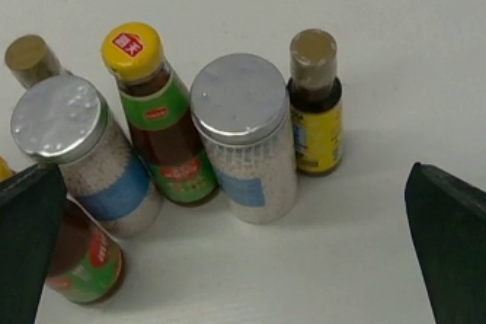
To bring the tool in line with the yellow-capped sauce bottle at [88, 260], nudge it left.
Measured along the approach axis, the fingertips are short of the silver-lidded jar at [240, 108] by 0.128 m.
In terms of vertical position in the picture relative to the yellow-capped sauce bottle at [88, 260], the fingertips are further up.
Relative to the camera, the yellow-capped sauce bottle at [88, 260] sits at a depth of 0.371 m.
